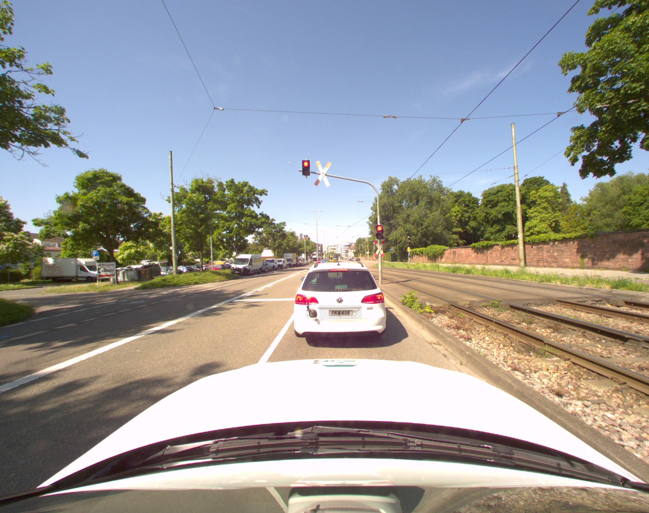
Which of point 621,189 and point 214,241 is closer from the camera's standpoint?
point 214,241

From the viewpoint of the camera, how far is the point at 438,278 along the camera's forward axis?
15653mm

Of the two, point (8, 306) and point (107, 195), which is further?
point (107, 195)

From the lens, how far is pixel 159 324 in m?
6.57

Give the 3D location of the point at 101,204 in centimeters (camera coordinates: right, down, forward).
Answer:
(-1693, -389, 2092)

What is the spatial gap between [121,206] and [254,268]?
1431cm

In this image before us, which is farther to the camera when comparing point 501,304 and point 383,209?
point 383,209

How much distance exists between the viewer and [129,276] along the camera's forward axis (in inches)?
1115

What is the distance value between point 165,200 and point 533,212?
83391mm

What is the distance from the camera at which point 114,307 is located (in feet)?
35.1

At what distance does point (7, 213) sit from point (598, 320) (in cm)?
4853

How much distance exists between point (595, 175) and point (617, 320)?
36.8 feet

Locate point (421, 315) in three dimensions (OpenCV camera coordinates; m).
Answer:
(2.29, 1.36, 6.26)

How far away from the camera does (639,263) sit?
12.5 metres

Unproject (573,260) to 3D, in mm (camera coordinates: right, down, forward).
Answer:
(15251, 229, 16015)

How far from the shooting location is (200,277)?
73.2 ft

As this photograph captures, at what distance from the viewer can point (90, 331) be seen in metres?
6.37

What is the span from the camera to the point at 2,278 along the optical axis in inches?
1238

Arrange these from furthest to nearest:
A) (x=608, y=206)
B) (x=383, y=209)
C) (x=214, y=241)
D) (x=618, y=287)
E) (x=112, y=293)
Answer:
1. (x=608, y=206)
2. (x=383, y=209)
3. (x=214, y=241)
4. (x=112, y=293)
5. (x=618, y=287)

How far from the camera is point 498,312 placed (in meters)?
6.13

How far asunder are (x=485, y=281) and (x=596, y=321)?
7.35 metres

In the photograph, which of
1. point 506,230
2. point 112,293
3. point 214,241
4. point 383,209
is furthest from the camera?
point 506,230

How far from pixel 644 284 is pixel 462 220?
2920 inches
